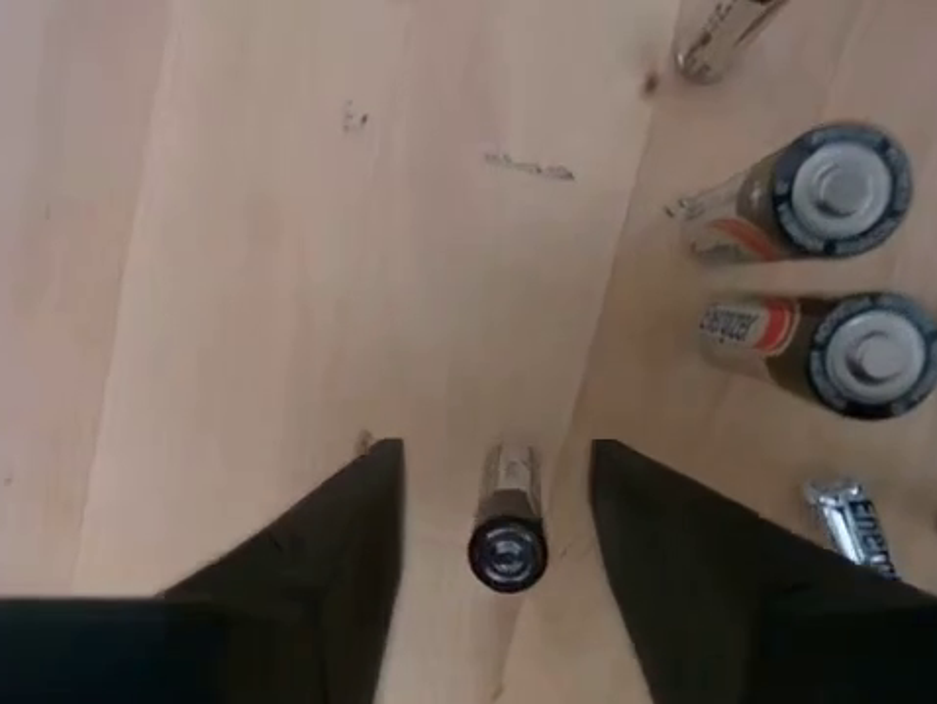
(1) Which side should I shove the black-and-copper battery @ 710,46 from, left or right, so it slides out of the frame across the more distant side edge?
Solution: right
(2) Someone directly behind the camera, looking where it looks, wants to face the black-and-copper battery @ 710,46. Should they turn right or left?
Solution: right
